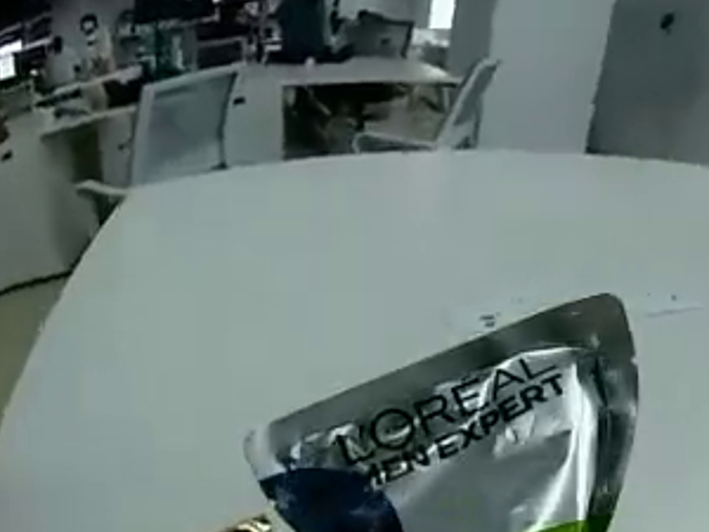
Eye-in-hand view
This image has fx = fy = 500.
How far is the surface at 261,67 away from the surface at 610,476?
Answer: 10.0 feet
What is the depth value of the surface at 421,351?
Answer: 1.4 feet
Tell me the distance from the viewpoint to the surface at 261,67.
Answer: 9.2 feet
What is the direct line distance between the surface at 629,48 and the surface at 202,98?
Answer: 9.6 feet
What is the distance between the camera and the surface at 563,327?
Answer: 0.4 feet
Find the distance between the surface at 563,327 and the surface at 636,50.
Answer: 12.0 feet
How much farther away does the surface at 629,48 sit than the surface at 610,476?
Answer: 9.4 feet
